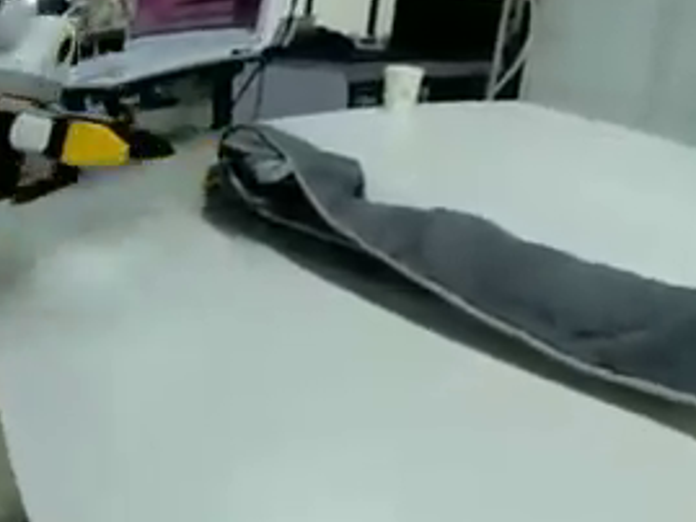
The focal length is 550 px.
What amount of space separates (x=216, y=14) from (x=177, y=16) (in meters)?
0.095

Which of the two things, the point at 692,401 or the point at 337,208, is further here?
the point at 337,208

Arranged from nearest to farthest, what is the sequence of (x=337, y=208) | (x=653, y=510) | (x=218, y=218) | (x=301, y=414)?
(x=653, y=510)
(x=301, y=414)
(x=337, y=208)
(x=218, y=218)

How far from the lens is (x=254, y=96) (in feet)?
9.394

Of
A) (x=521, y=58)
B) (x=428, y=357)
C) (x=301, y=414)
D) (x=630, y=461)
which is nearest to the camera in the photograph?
(x=630, y=461)

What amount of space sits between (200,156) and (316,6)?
4.982 meters

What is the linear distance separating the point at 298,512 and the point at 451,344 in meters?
0.133

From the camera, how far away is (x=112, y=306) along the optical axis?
338 millimetres

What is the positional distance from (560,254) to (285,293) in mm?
178

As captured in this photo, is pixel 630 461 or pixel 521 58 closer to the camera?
pixel 630 461

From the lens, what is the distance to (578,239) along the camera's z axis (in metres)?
0.432

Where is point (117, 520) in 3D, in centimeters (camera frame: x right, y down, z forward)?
(-9.7, 9.1, 18.3)

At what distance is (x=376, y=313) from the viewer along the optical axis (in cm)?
31.7

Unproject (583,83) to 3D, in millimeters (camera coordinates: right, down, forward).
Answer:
(1162, -980, 2607)

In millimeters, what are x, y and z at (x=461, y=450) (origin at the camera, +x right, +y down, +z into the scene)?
(45, 78, 211)

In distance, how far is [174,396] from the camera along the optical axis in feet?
0.829

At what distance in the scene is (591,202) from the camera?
1.724ft

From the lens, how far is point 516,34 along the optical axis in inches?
105.60

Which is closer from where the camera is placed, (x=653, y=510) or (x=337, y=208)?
(x=653, y=510)

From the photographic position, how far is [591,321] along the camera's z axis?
268 mm

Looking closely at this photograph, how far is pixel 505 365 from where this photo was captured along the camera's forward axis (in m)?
0.267

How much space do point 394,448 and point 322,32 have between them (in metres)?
3.133

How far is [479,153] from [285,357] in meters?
0.502
